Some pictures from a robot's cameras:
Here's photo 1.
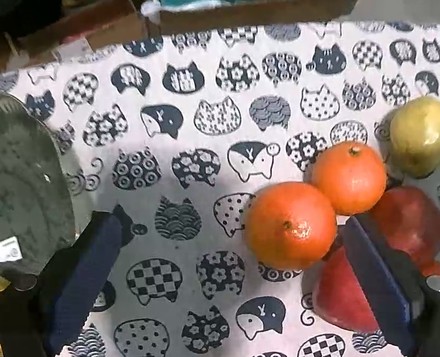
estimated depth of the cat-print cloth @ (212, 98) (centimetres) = 29
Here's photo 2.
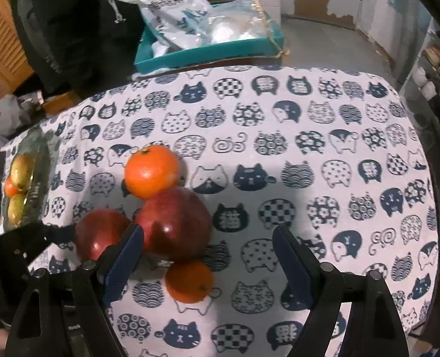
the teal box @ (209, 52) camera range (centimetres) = 35
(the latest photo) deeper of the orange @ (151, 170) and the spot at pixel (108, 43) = spot at pixel (108, 43)
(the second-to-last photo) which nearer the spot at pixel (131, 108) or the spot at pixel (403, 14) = spot at pixel (131, 108)
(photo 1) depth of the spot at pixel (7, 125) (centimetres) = 28
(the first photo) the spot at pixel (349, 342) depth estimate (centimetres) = 24
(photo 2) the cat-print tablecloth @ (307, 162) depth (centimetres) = 21
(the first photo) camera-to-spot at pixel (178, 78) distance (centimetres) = 29
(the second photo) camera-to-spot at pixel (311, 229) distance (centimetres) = 19
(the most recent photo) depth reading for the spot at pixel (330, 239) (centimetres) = 18
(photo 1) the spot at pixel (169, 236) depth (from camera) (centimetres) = 24
